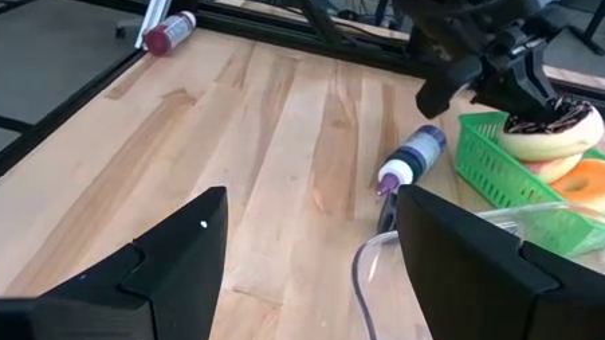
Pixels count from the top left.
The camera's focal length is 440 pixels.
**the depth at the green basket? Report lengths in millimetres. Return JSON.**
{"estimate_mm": 319}

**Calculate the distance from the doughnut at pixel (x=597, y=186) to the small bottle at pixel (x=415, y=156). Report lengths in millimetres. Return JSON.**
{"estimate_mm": 145}

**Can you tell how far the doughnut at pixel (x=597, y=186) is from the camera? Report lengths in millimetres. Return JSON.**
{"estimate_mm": 353}

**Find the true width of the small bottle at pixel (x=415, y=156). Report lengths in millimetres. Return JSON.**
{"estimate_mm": 30}

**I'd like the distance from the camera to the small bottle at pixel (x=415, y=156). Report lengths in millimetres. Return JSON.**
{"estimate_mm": 397}

